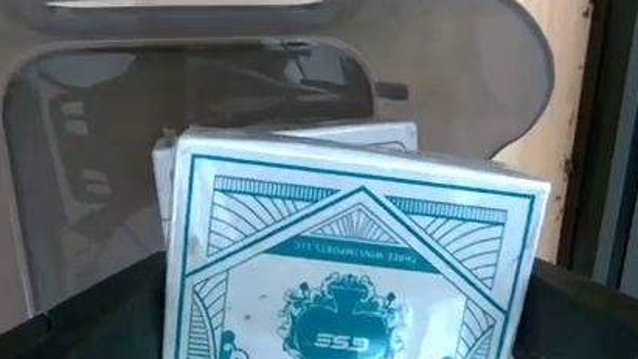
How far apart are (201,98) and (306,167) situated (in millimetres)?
93

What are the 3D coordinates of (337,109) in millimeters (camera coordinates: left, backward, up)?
(-6, -177, 25)

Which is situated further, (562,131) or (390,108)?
(562,131)

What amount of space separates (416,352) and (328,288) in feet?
0.066

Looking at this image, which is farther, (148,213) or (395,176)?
(148,213)

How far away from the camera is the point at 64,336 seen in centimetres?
6.4

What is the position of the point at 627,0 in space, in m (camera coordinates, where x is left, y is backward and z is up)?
(-0.109, -0.184, 0.063)

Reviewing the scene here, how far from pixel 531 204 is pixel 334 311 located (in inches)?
1.52

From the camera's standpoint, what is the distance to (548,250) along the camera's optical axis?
210 millimetres

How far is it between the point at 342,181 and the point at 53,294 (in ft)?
0.441

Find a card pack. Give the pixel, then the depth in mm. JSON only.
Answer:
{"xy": [356, 296], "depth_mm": 88}

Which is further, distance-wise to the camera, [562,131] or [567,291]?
[562,131]

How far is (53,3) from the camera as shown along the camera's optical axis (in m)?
0.149

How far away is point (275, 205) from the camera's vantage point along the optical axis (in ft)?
0.279

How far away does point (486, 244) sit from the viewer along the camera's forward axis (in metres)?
0.088

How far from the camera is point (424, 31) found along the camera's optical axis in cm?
18.1

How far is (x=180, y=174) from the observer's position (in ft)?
0.272

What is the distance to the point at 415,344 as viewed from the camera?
91 mm
